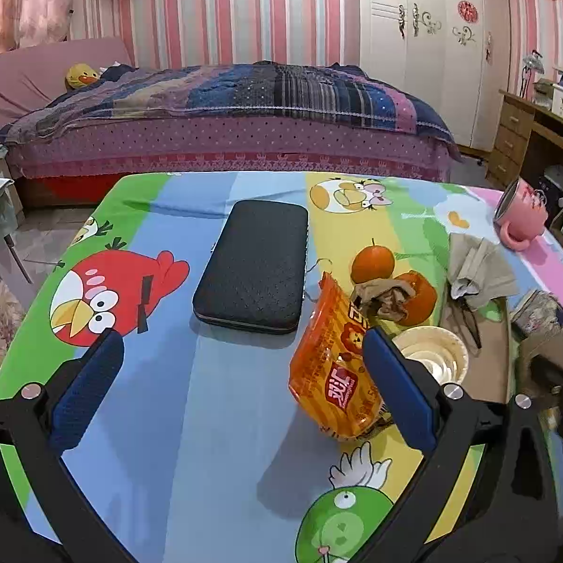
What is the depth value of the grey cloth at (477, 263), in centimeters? Around 19.5 centimeters.
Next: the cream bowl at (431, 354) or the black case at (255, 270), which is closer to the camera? Going with the cream bowl.
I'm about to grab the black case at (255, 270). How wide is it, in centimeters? 8.0 centimeters wide.
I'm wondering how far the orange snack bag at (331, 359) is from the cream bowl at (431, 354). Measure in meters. roughly 0.087 meters
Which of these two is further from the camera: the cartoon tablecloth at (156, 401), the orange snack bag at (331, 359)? I think the cartoon tablecloth.
